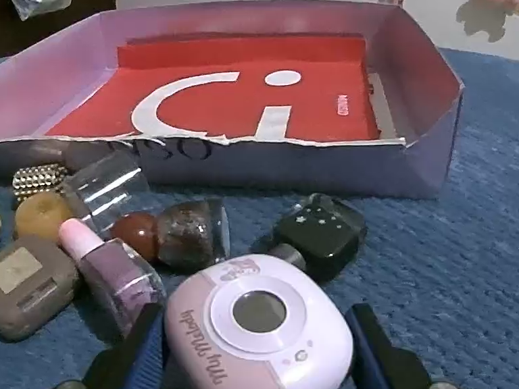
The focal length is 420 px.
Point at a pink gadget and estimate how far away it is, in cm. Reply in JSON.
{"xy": [259, 341], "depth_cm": 9.6}
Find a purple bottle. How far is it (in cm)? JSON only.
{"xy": [124, 283], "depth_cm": 14.3}
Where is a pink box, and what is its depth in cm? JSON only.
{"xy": [11, 106], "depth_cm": 28.8}
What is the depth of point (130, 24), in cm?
39.7
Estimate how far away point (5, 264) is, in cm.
16.9
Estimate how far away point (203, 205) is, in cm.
18.7
